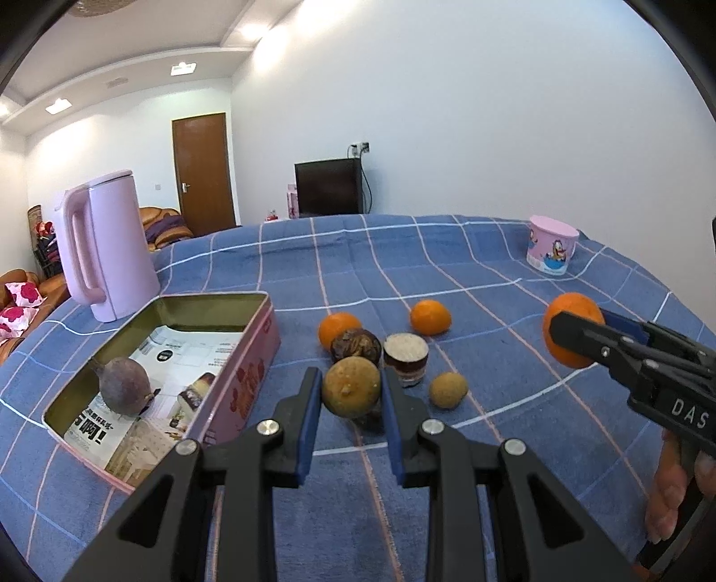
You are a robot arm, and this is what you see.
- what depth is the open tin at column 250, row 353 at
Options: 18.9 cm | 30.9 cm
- 18.9 cm
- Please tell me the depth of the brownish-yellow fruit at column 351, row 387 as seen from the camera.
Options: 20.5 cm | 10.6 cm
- 10.6 cm
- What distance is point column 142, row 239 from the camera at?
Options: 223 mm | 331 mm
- 331 mm
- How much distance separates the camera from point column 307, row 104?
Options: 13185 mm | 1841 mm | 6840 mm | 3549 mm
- 1841 mm
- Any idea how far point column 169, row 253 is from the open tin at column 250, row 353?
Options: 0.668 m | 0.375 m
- 0.375 m
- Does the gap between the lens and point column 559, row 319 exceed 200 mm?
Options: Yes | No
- No
